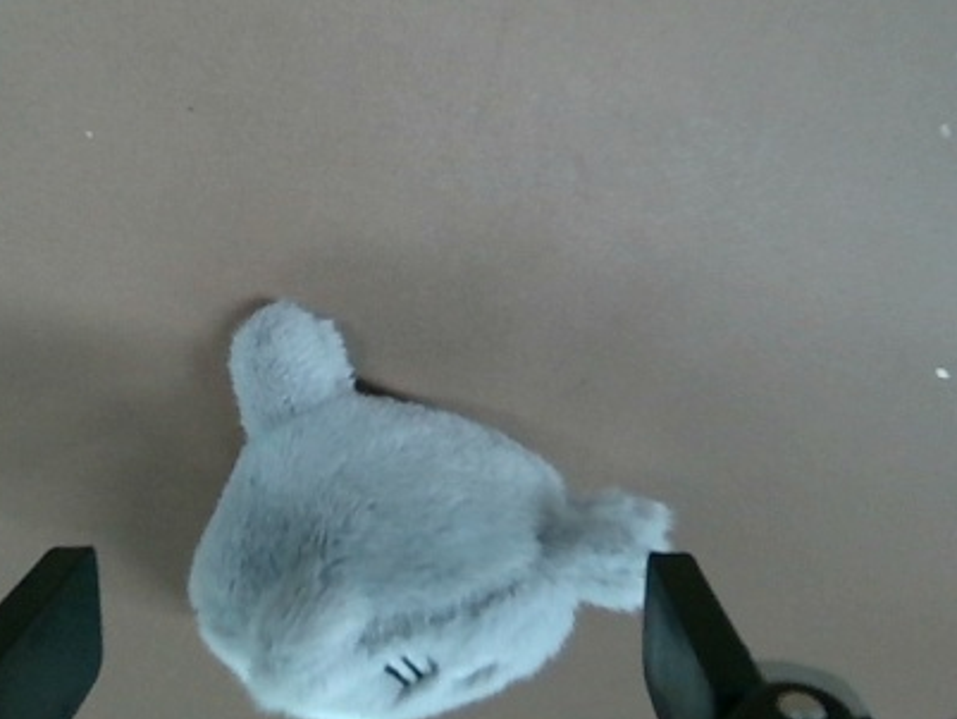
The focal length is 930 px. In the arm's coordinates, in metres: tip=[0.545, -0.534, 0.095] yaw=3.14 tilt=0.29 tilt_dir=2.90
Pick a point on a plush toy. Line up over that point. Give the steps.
Plush toy: at (399, 564)
Spot straight below the gripper: (325, 497)
Gap right in the image ~ 0.014 m
Gap up in the image ~ -0.013 m
Image right, in the arm's axes = (cos(yaw), sin(yaw)) = (cos(3.14), sin(3.14)) = (-1.000, 0.002)
Image up, in the arm's axes = (-sin(yaw), cos(yaw)) = (-0.002, -1.000)
Move = gap right * image right + gap up * image up = 0.014 * (-1.000, 0.002) + (-0.013) * (-0.002, -1.000) = (-0.014, 0.013) m
Target = tip + move = (0.545, -0.534) + (-0.014, 0.013) = (0.531, -0.521) m
Length of the move = sqrt((-0.014)**2 + 0.013**2) = 0.019 m
Lined up to begin with (within 0.02 m)? 0.019 < 0.02, so yes
